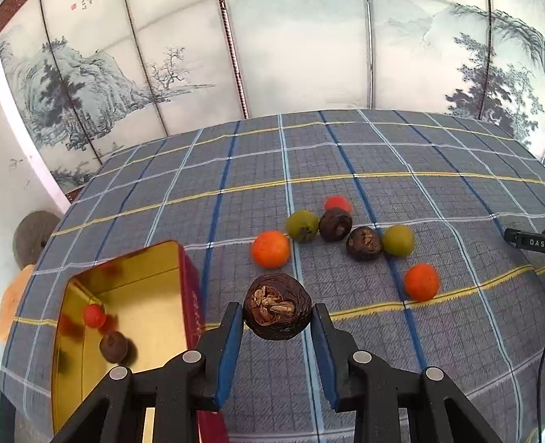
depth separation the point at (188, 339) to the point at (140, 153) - 0.422 m
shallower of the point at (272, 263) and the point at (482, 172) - the point at (272, 263)
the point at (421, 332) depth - 0.184 m
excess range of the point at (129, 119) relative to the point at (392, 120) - 0.524 m
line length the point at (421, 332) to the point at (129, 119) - 1.384 m
